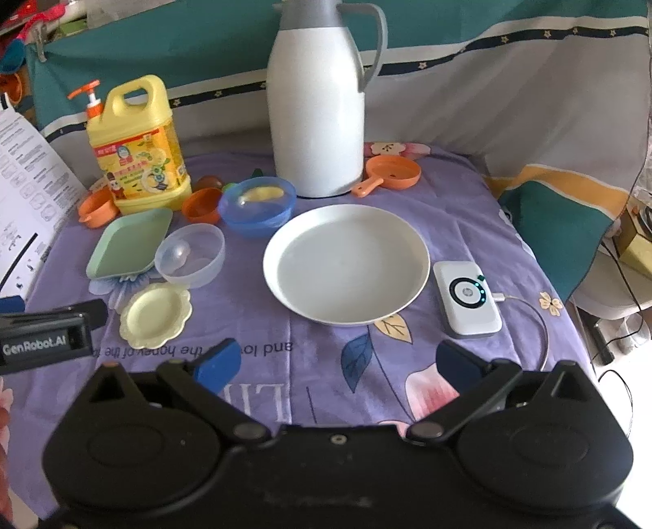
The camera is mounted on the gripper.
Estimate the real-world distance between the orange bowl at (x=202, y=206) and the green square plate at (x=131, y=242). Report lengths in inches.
That's roughly 5.3 in.
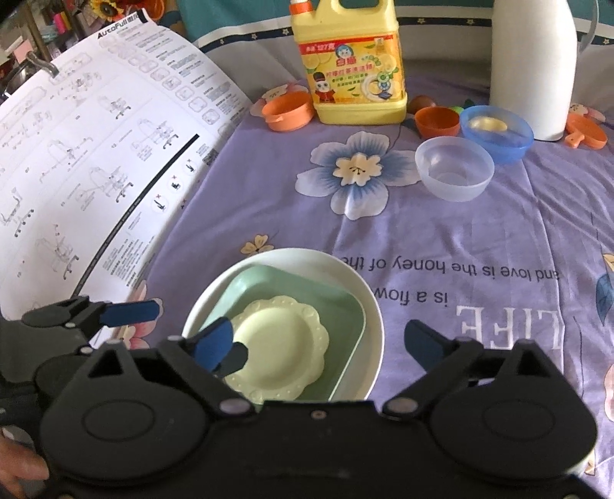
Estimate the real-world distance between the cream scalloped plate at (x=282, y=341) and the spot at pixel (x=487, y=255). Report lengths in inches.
That's roughly 8.3 in.
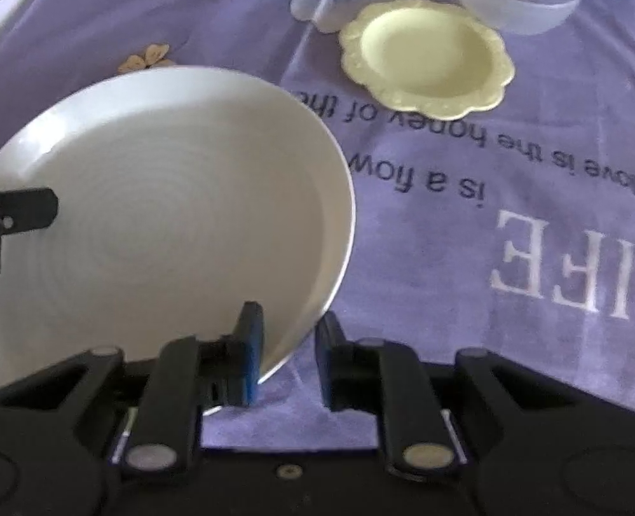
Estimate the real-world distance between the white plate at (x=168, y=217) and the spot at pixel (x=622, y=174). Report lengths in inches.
That's roughly 9.0 in.
